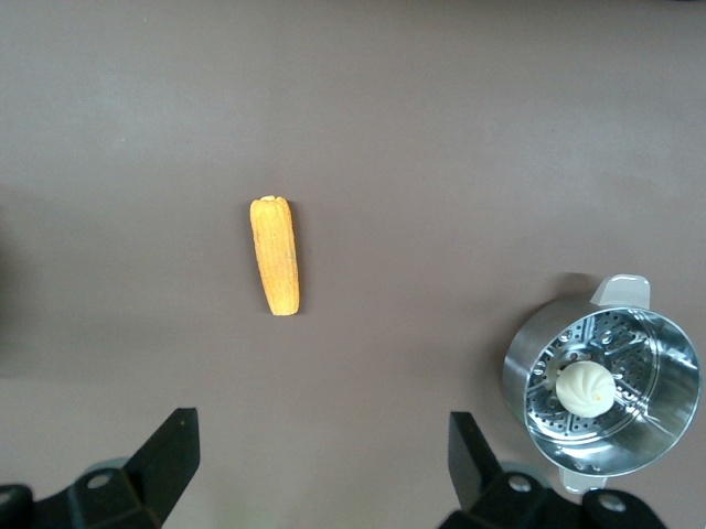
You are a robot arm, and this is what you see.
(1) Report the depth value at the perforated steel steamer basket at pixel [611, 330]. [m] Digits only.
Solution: 0.616
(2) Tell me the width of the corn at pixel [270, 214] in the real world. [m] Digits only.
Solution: 0.047
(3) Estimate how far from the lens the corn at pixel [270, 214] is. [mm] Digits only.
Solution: 525
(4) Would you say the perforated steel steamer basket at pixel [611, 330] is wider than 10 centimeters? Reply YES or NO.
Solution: YES
